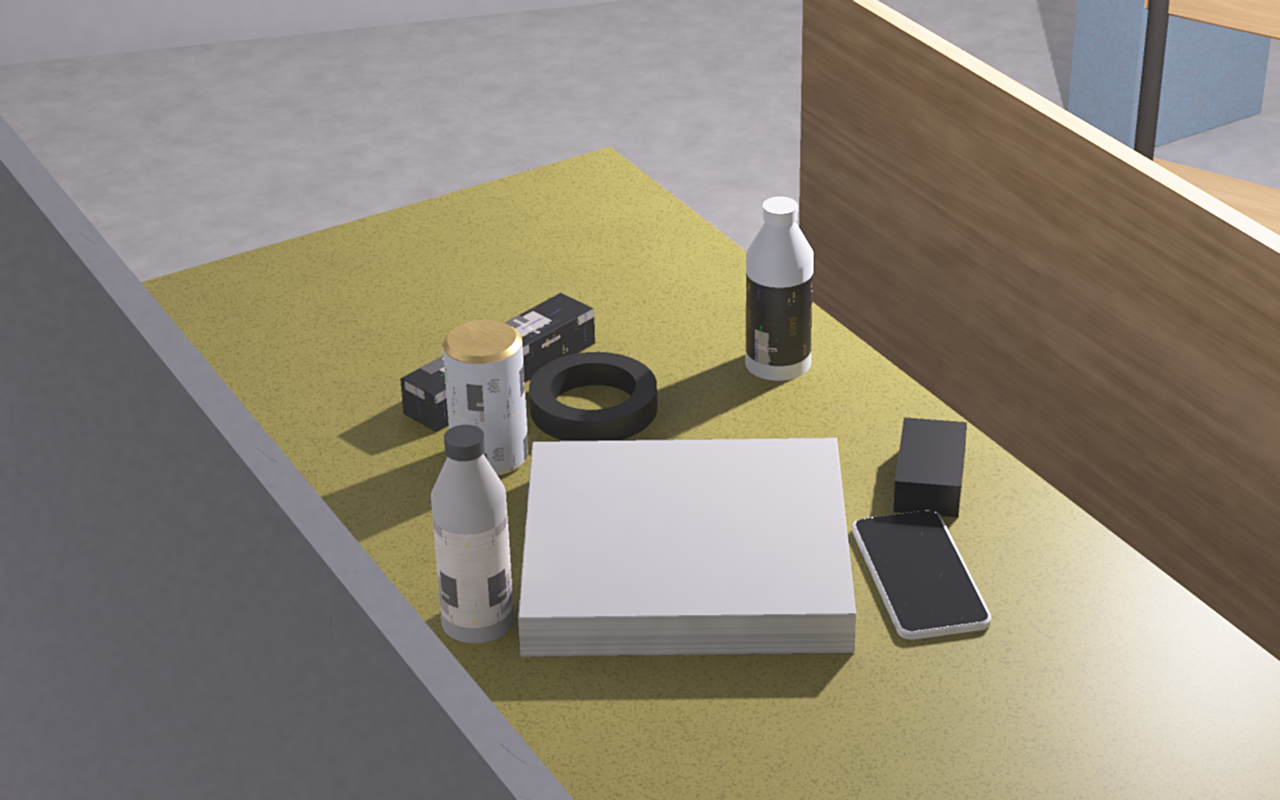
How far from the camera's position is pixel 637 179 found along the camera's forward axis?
2.467 metres

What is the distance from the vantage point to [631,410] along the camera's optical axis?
2.060 metres

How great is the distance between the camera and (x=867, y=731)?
1.740m

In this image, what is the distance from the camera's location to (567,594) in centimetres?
182.1

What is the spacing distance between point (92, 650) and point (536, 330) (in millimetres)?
585

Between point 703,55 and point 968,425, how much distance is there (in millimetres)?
2683

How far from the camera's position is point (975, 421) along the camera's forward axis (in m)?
2.538

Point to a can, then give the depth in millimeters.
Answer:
(488, 388), 1967 millimeters

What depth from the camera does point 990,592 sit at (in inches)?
73.79

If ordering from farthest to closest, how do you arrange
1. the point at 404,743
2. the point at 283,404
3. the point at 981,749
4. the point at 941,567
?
1. the point at 283,404
2. the point at 941,567
3. the point at 981,749
4. the point at 404,743

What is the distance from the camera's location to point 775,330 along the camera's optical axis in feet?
6.923

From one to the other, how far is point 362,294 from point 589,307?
0.804ft

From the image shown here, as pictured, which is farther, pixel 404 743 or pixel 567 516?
pixel 567 516

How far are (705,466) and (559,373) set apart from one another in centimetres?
21.3

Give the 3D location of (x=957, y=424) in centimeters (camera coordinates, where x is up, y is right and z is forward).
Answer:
(-2.1, 27.0, 201.7)

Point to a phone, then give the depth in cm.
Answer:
(920, 575), 188.1 cm

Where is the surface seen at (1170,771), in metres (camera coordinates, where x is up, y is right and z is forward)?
(-0.266, 0.379, 1.697)

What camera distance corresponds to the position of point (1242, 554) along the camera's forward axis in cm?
220.7

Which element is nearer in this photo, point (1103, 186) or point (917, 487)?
point (917, 487)
